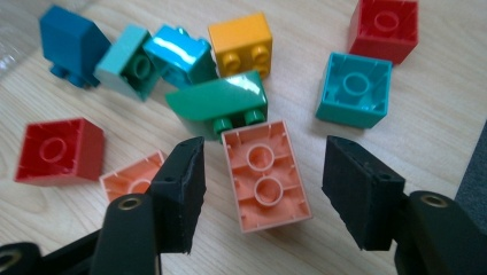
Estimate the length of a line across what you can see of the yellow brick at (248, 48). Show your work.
Physical span ≈ 3.0 cm
Opposite edges: (215, 57), (271, 43)
Apparent span = √((271 - 215)² + (57 - 43)²) = 58 px
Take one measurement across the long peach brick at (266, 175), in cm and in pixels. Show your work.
Physical span ≈ 3.1 cm
Opposite edges: (232, 183), (298, 168)
Apparent span = √((298 - 232)² + (183 - 168)²) = 68 px
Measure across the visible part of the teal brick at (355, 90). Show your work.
Physical span ≈ 3.7 cm
Opposite edges: (349, 125), (361, 56)
Apparent span = √((361 - 349)² + (125 - 56)²) = 70 px
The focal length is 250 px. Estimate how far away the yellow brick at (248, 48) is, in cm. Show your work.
Distance = focal length × physical span / apparent span = 250 × 3.0 / 58 = 12.9 cm
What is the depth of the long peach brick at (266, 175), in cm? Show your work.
Distance = focal length × physical span / apparent span = 250 × 3.1 / 68 = 11.4 cm
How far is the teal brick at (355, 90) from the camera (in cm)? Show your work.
Distance = focal length × physical span / apparent span = 250 × 3.7 / 70 = 13.2 cm
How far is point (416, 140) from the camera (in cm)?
13.7
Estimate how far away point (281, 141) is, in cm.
12.4
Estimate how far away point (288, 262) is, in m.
0.121
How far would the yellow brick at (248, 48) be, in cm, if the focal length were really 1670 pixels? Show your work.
Distance = focal length × physical span / apparent span = 1670 × 3.0 / 58 = 86.4 cm
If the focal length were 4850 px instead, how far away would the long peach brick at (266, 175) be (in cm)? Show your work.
Distance = focal length × physical span / apparent span = 4850 × 3.1 / 68 = 221.1 cm
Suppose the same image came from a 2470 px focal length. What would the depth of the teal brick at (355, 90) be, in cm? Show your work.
Distance = focal length × physical span / apparent span = 2470 × 3.7 / 70 = 130.6 cm
